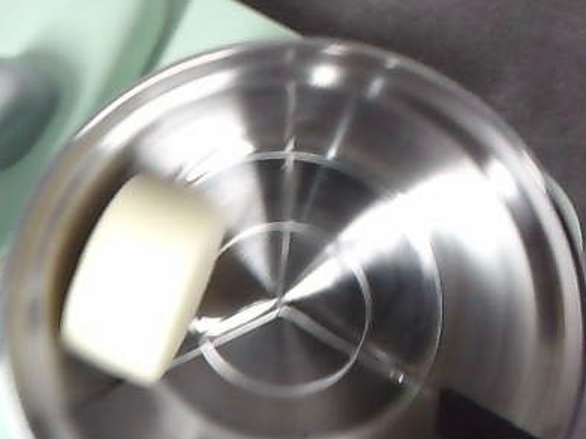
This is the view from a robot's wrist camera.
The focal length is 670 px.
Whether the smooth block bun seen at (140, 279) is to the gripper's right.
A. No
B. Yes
A. No
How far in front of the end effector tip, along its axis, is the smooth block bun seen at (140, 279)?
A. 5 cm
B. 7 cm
B. 7 cm
